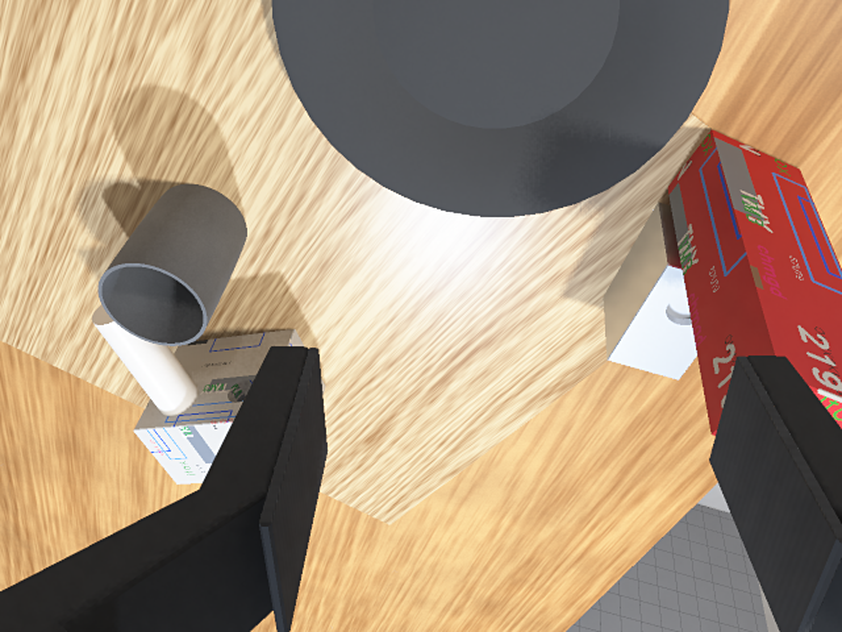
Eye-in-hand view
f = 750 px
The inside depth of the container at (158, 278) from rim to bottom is 62 mm.
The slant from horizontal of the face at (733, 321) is 90°.
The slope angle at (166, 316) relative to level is 90°.
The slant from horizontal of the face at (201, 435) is 0°.
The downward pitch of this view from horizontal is 46°.
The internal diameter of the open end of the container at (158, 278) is 47 mm.
